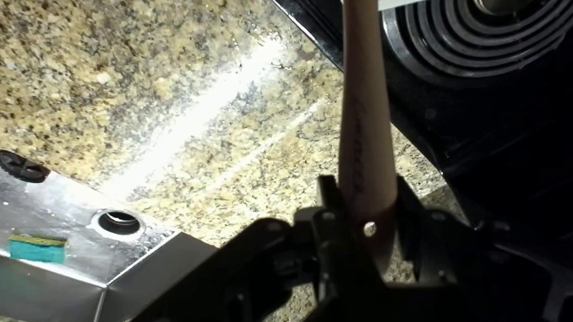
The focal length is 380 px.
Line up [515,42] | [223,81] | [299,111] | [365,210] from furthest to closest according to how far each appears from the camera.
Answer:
[299,111] → [223,81] → [515,42] → [365,210]

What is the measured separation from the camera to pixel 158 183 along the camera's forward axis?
22.10 inches

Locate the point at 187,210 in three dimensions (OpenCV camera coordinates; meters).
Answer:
(-0.159, 0.079, 0.608)

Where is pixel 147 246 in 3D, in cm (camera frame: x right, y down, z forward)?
(-34.2, 21.2, 93.8)

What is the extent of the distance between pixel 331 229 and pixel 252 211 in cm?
51.4

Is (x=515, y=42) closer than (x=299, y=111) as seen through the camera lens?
Yes

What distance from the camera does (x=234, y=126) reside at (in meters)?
0.50

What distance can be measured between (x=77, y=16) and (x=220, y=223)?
36.9 cm

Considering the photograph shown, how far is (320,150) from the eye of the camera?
0.54 m

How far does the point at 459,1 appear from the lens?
1.104ft

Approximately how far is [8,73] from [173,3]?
0.682 ft

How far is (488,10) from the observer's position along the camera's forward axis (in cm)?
34.3

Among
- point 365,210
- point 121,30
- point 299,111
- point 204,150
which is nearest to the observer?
point 365,210

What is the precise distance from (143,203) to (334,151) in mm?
306

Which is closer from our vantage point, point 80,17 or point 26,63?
point 80,17

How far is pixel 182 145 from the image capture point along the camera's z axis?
1.688 ft

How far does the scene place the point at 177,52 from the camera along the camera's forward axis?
42.2 centimetres

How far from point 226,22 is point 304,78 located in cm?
11.1

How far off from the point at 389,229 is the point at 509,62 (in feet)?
1.09

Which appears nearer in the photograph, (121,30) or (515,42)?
(515,42)

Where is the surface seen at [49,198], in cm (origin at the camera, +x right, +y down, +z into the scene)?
(-49.5, 7.9, 79.9)

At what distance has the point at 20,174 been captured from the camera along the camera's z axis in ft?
2.34

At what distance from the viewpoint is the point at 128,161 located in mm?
527
